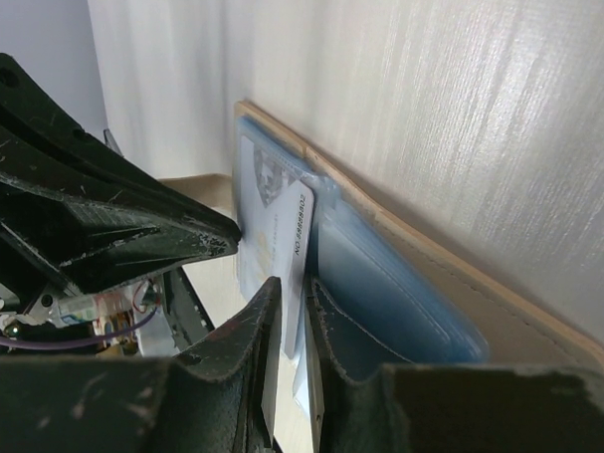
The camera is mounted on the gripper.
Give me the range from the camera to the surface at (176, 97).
26.6 centimeters.

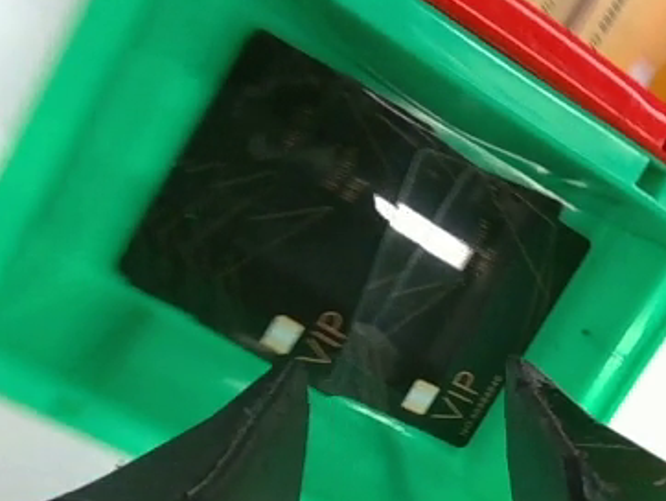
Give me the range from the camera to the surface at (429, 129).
22.3 centimeters.

